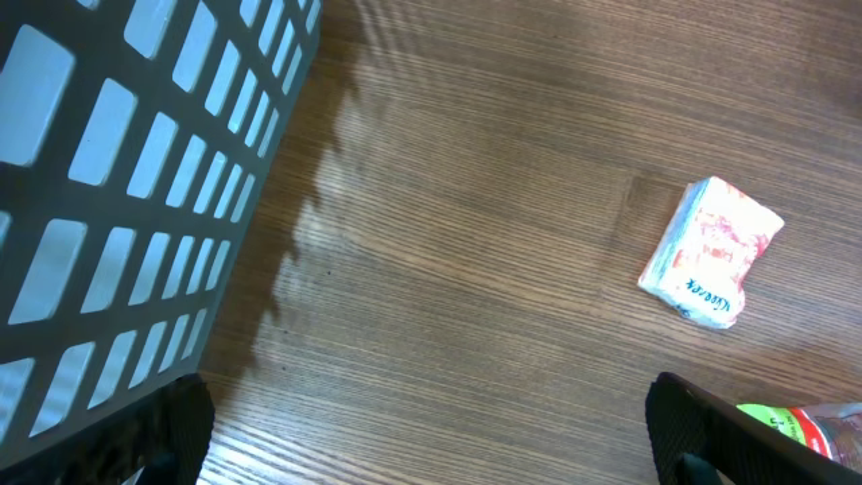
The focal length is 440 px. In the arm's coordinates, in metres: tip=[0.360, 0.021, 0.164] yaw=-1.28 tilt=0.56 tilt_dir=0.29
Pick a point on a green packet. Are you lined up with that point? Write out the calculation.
Green packet: at (824, 425)
Going straight down, the gripper lands at: (429, 327)
Offset right in the picture ≈ 0.225 m
Offset up in the picture ≈ -0.052 m
Picture right, in the arm's axes = (cos(yaw), sin(yaw)) = (cos(-1.28), sin(-1.28)) = (0.287, -0.958)
Picture up, in the arm's axes = (-sin(yaw), cos(yaw)) = (0.958, 0.287)
Move = offset right * picture right + offset up * picture up = 0.225 * (0.287, -0.958) + (-0.052) * (0.958, 0.287) = (0.015, -0.230) m
Goal = tip + move = (0.360, 0.021) + (0.015, -0.230) = (0.375, -0.209) m
Length of the move = sqrt(0.015^2 + (-0.230)^2) = 0.230 m
Lined up (within 0.02 m)? 0.230 >= 0.02, so no
